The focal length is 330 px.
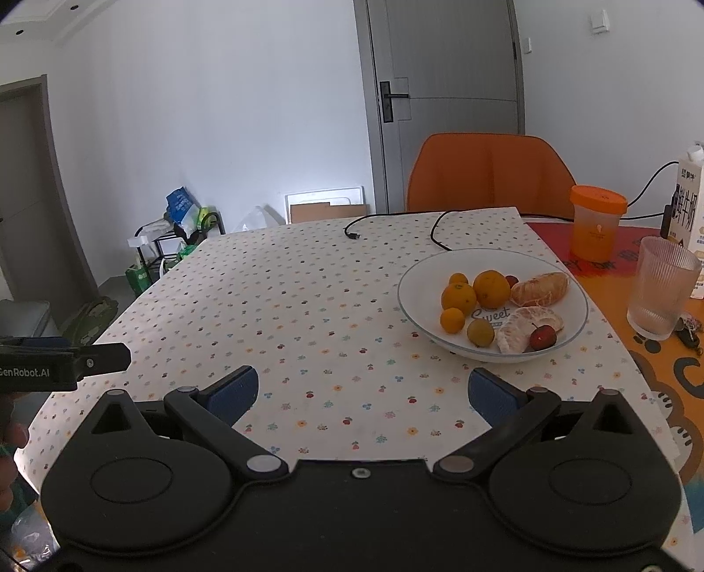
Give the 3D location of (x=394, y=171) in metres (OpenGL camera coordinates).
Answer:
(0.181, 0.662, -1.728)

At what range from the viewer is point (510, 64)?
1.341 m

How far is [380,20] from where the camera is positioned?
1295 mm

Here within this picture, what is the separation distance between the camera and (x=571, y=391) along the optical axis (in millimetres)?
237

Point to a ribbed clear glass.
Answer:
(662, 288)

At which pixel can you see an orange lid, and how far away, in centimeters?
[599,199], 38.3 centimeters

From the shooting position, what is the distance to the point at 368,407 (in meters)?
0.260

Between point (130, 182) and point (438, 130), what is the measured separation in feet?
6.870

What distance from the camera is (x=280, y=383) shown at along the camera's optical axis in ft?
0.957

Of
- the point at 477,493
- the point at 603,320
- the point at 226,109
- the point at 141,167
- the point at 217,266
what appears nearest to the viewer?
the point at 477,493

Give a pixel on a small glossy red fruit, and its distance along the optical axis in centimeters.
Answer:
[542, 338], 25.9 centimeters

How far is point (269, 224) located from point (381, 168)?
69.3 cm

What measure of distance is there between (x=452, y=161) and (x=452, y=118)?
100.5cm

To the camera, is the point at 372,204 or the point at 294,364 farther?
the point at 372,204

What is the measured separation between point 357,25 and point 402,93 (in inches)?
18.72

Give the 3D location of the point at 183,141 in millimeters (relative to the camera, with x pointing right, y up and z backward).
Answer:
(-1130, 947, -1705)

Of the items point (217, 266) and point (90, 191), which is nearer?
point (217, 266)

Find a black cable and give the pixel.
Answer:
[434,229]

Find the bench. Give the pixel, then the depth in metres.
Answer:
(308,308), 0.400 metres

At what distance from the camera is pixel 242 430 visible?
9.64 inches

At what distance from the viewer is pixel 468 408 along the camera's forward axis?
0.804 ft

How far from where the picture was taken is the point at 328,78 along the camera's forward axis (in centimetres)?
150.5

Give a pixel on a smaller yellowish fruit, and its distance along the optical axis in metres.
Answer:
[481, 332], 0.290 metres
